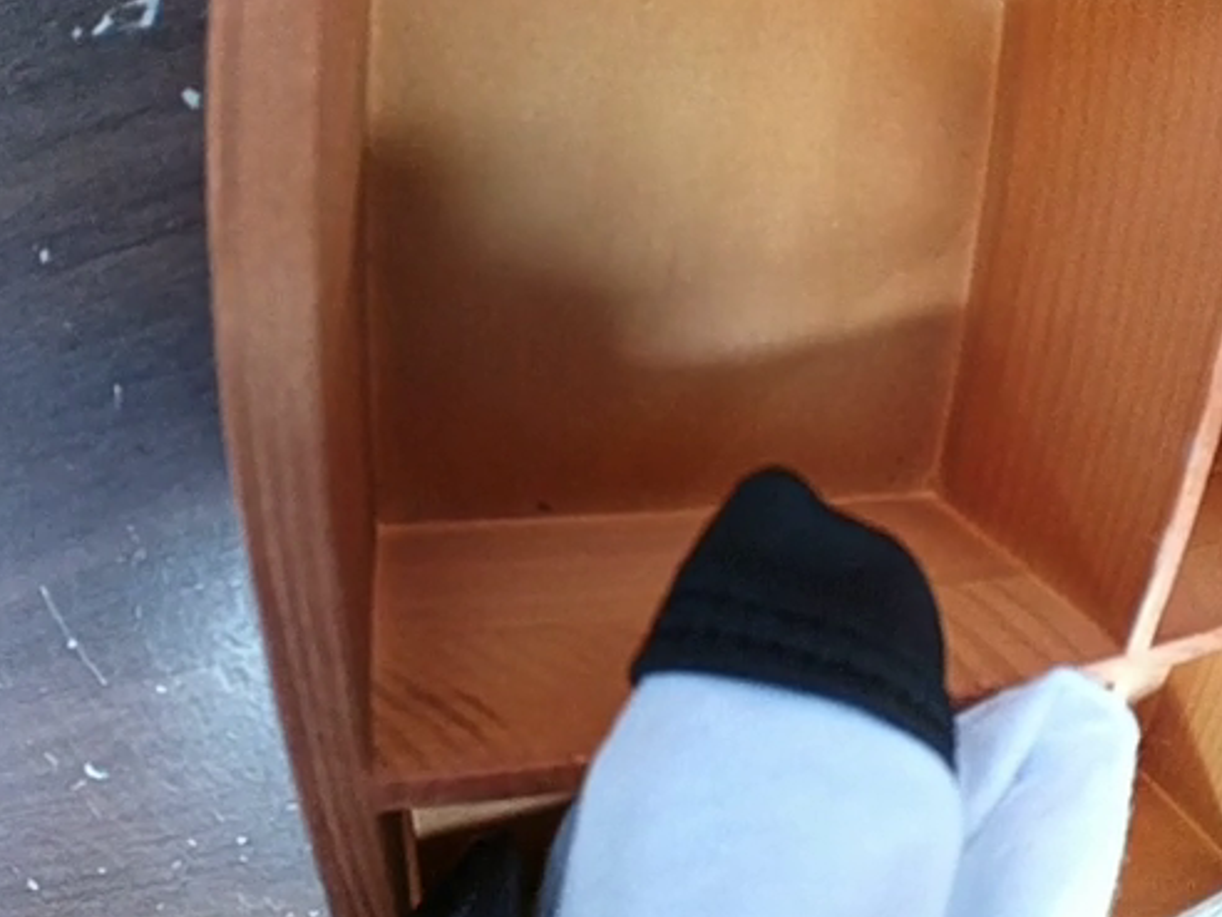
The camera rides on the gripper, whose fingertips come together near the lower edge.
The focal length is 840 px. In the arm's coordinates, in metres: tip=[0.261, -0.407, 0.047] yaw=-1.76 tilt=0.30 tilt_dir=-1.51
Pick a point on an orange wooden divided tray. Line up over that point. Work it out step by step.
Orange wooden divided tray: at (942, 172)
Where the gripper would land: (597, 706)
Gap right in the picture ≈ 0.051 m
Gap up in the picture ≈ 0.079 m
Picture right, in the arm's axes = (cos(yaw), sin(yaw)) = (cos(-1.76), sin(-1.76)) = (-0.188, -0.982)
Picture up, in the arm's axes = (-sin(yaw), cos(yaw)) = (0.982, -0.188)
Move = gap right × picture right + gap up × picture up = 0.051 × (-0.188, -0.982) + 0.079 × (0.982, -0.188) = (0.068, -0.065) m
New position = tip + move = (0.261, -0.407) + (0.068, -0.065) = (0.329, -0.472) m
Distance to move = √(0.068² + (-0.065)²) = 0.094 m
Lined up already (within 0.02 m)? 0.094 ≥ 0.02, so no
